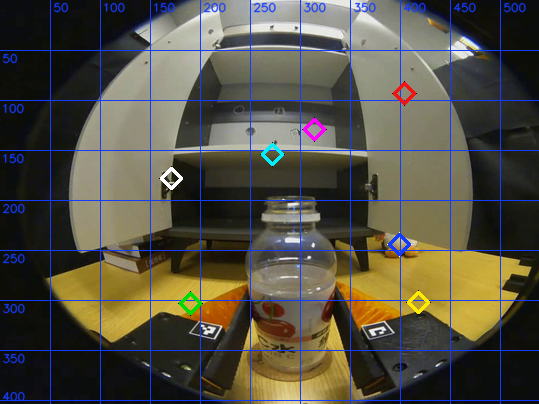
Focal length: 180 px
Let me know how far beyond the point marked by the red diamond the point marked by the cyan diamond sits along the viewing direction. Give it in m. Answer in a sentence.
The point marked by the cyan diamond sits deeper in the scene than the point marked by the red diamond, by 0.191 m.
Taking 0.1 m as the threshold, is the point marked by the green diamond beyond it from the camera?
yes
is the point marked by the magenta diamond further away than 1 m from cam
no
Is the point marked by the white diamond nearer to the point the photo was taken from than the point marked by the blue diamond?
yes
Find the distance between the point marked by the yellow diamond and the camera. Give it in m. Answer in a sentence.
Looking through the camera, the point marked by the yellow diamond is about 0.190 m away.
